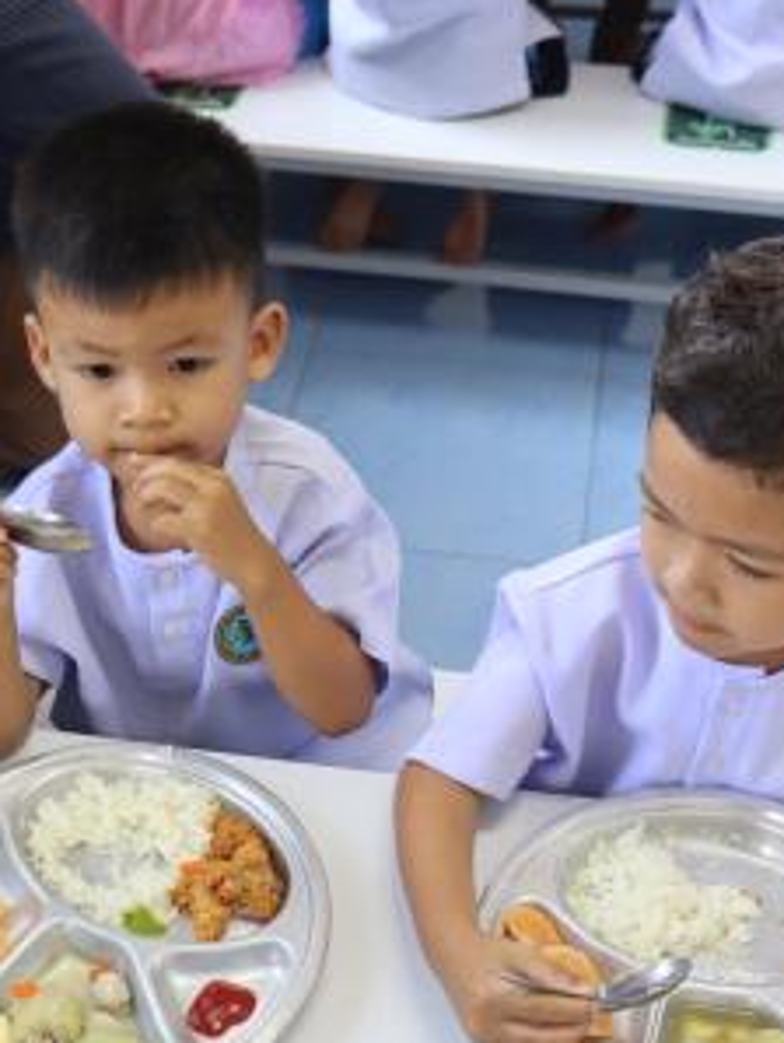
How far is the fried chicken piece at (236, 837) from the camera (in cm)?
118.2
